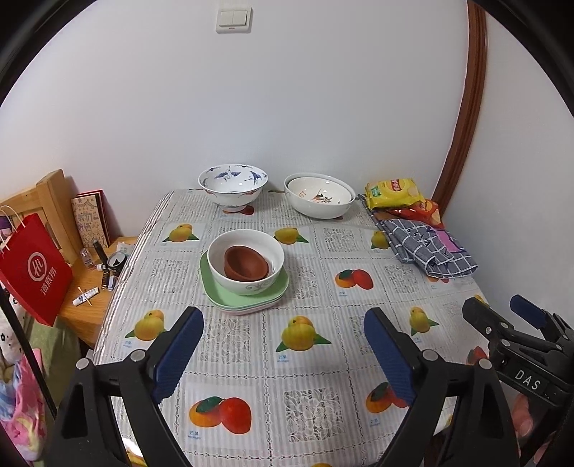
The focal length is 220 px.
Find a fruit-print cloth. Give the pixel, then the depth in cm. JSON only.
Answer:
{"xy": [308, 363], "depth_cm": 28.9}

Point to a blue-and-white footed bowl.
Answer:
(233, 190)

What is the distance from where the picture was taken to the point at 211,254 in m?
0.330

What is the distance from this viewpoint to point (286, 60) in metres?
0.417

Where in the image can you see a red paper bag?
(34, 269)

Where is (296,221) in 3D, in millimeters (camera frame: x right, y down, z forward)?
(31, -69, 545)

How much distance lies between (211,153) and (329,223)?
0.388 meters

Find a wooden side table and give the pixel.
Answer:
(89, 298)

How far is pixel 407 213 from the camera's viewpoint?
0.599 m

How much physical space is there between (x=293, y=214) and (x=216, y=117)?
34.7 cm

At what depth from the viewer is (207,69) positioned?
0.406 meters

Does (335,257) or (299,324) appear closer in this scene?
(299,324)

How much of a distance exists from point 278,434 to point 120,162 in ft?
2.597

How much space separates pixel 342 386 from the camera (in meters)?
0.265

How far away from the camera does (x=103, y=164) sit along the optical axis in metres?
0.508

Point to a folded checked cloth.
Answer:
(426,247)

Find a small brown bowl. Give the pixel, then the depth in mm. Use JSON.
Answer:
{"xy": [247, 264], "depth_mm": 348}

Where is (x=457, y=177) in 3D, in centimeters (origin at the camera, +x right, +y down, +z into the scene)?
(65.4, -27.1, 60.5)

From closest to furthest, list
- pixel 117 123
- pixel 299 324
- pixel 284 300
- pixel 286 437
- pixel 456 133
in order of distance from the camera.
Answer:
pixel 286 437
pixel 299 324
pixel 284 300
pixel 117 123
pixel 456 133

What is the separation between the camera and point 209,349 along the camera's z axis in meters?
0.287

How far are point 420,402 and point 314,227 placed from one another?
1.585ft

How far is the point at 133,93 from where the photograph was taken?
398mm

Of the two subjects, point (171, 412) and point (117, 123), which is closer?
point (171, 412)
